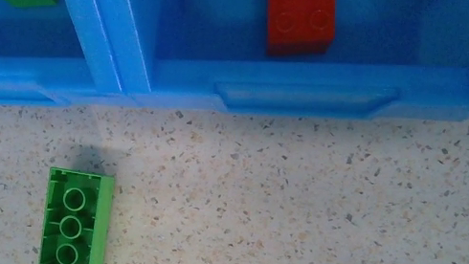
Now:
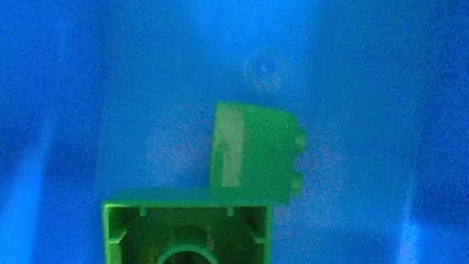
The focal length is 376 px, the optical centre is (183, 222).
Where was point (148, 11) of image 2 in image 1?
out of view
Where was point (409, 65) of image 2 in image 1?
out of view
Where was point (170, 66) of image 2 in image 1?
out of view
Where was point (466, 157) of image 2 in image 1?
out of view
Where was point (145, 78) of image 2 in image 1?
out of view
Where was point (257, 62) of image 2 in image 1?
out of view
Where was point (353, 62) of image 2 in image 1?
out of view
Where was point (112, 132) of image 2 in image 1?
out of view
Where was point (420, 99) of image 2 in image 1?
out of view
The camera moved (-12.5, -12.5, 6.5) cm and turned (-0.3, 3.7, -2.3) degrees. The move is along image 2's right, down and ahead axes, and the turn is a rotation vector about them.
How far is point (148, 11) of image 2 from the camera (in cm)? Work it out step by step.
Match in image 1: out of view, so can't triangulate
Depth ≈ 14.8 cm
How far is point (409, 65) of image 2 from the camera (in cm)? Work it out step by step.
Match in image 1: out of view, so can't triangulate
Depth ≈ 13.9 cm
